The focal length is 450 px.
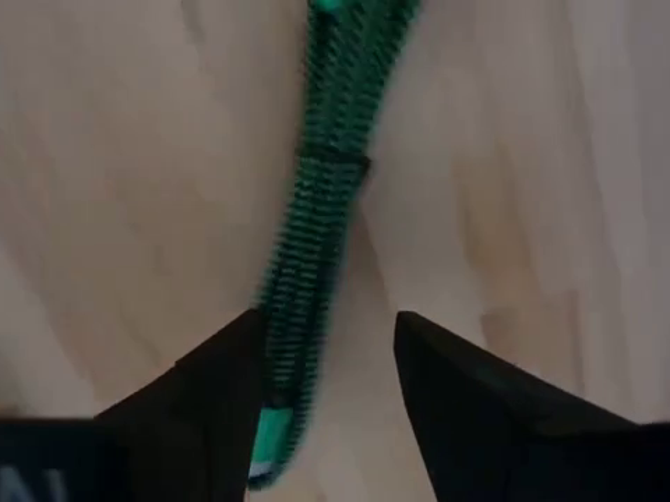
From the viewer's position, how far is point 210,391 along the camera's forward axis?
6.4 cm

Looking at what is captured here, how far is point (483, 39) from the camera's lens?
0.10m

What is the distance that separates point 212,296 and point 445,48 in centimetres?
8.1

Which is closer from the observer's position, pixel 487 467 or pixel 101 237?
pixel 487 467

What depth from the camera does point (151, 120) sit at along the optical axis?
0.10 meters

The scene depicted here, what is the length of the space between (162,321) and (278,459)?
0.05 meters

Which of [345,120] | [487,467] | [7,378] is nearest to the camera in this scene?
[487,467]

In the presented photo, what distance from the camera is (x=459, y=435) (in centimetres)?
7.6

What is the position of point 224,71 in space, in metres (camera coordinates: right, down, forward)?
(-0.025, -0.040, 0.100)

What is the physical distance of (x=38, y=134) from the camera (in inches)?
3.99

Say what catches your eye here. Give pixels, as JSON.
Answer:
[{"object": "green cable", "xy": [316, 209]}]

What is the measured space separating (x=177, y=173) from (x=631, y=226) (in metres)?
0.11

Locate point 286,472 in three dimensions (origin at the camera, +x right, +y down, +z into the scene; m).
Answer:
(-0.015, 0.067, 0.135)

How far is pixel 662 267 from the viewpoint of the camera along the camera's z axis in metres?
0.12

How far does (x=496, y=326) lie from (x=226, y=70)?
0.09 m

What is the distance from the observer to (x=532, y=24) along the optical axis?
10.1 cm

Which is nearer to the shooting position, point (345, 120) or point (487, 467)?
point (487, 467)

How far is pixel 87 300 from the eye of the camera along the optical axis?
11.5cm
